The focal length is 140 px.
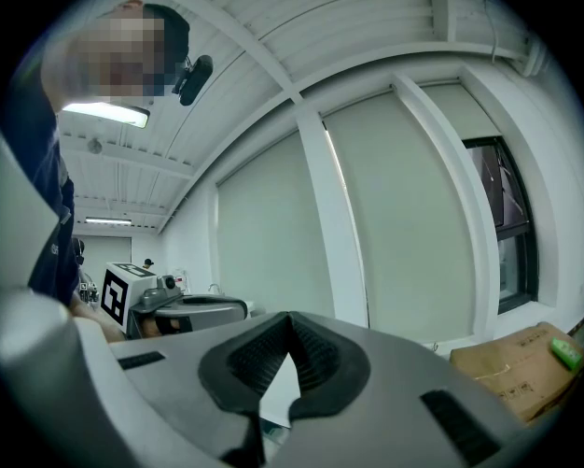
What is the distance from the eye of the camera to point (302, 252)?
3.762ft

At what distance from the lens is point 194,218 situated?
205.1cm

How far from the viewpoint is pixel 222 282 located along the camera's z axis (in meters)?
1.688

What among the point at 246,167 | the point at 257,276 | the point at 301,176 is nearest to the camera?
the point at 301,176

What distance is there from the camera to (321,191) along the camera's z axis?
98.0 cm

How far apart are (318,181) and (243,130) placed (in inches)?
43.14

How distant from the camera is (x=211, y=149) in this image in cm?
159.2

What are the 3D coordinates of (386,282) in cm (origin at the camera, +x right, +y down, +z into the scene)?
(64.4, 32.7, 82.5)

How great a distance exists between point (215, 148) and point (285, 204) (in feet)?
4.119

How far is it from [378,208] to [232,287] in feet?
5.575

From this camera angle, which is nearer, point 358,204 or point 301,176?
point 358,204

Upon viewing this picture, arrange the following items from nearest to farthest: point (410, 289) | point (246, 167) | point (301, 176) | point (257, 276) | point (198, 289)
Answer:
point (410, 289) → point (301, 176) → point (257, 276) → point (246, 167) → point (198, 289)

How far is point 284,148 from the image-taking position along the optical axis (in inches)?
53.43

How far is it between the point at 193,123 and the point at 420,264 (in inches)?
98.28

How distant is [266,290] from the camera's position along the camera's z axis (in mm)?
1309

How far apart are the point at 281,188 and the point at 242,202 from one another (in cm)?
56.7

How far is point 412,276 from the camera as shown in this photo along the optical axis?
2.419 ft

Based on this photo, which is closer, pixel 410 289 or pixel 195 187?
pixel 410 289

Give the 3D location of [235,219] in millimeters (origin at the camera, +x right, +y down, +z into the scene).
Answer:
(-680, -171, 1638)

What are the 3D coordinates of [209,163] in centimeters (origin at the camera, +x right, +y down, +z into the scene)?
(-112.0, -97.0, 166.1)

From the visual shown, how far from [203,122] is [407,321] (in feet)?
8.724

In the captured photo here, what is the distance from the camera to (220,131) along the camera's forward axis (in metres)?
1.415
